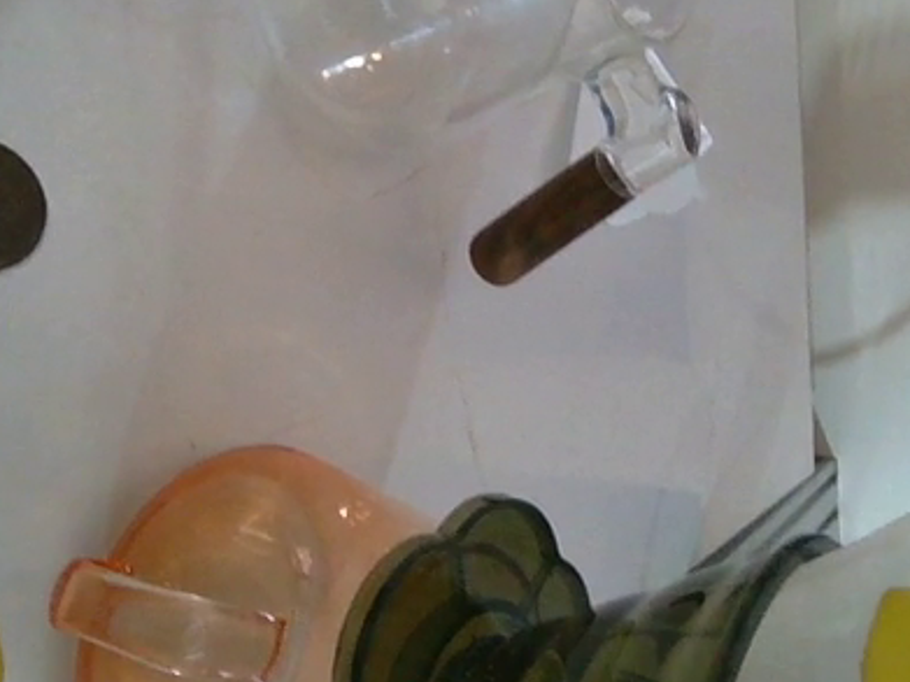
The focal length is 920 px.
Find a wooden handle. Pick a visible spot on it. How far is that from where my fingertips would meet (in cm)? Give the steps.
Where the fingertips would meet: pixel (433, 632), depth ~ 9.4 cm
Wooden handle: pixel (585, 194), depth ~ 28.5 cm
Forward = object depth - fingertip depth = 28.5 - 9.4 = 19.1 cm
Right of the fingertips ~ 5.0 cm
Down from the fingertips ~ -6.5 cm
Straight-line distance = sqrt(forward**2 + right**2 + down**2) = sqrt(19.1**2 + 5.0**2 + (-6.5)**2) = 20.8 cm
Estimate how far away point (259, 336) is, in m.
0.282
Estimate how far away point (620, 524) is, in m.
0.460
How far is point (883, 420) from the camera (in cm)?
71.9
